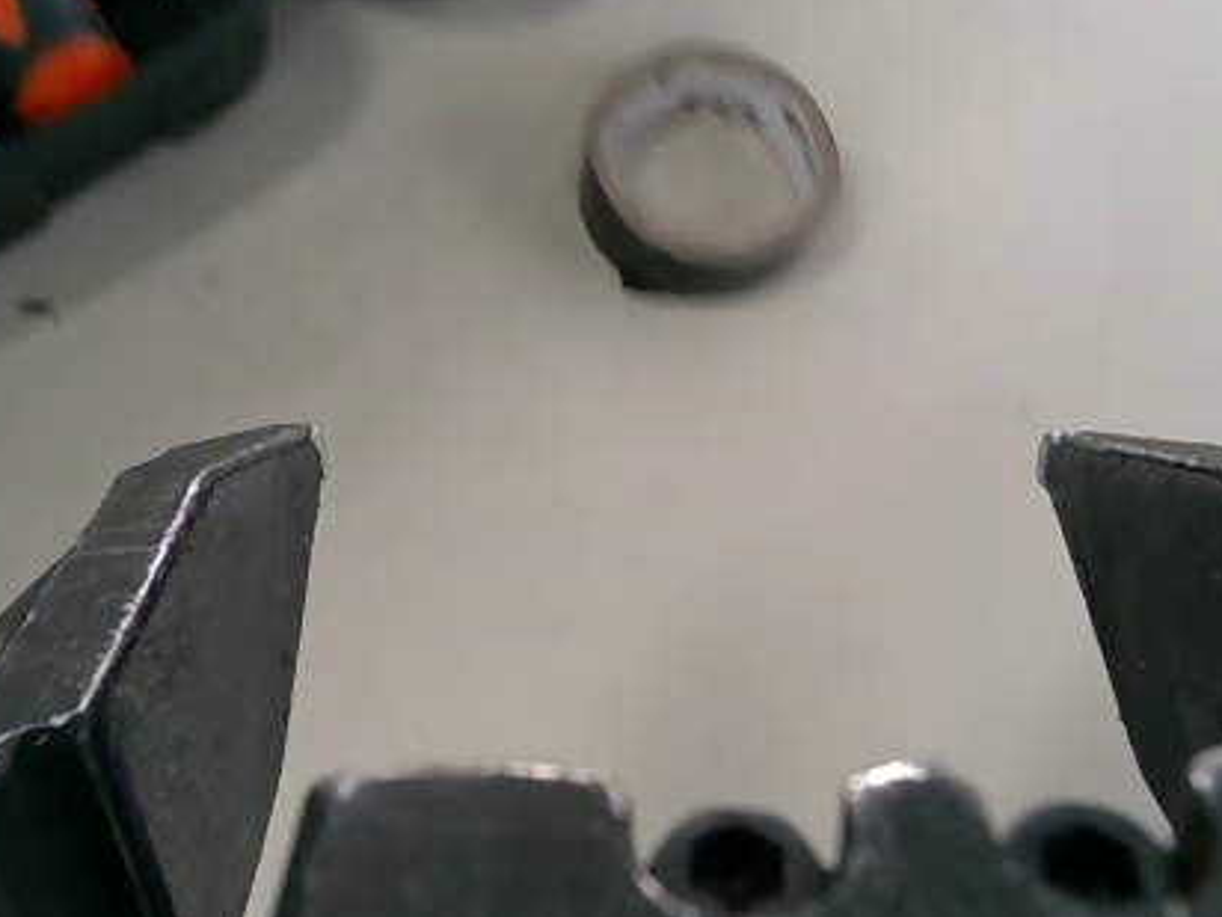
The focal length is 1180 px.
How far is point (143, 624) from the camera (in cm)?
6.4
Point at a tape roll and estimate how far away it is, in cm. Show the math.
Location: (713, 155)
Edge pixels: (585, 170), (840, 170)
Size in the image = 840 − 585 = 255 px
True size ≈ 4.5 cm
Distance = focal length × true size ÷ size in the image = 1180 × 4.5 ÷ 255 = 20.8 cm
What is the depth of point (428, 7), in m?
0.229
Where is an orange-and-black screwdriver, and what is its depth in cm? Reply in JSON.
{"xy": [34, 43], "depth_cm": 20.3}
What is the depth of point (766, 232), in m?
0.205
